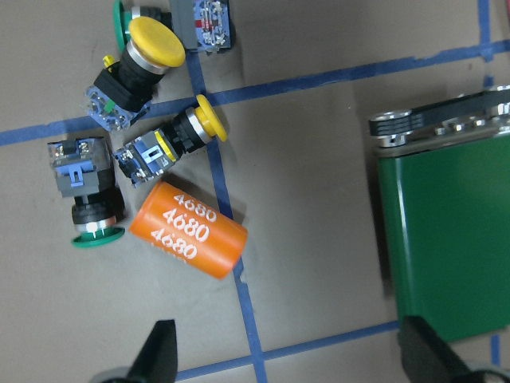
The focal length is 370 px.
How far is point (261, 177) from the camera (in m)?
0.31
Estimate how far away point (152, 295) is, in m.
0.32
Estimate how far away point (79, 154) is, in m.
0.26
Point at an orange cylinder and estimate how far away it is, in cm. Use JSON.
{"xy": [172, 221], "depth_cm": 26.4}
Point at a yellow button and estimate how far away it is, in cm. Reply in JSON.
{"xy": [154, 40], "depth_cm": 22.6}
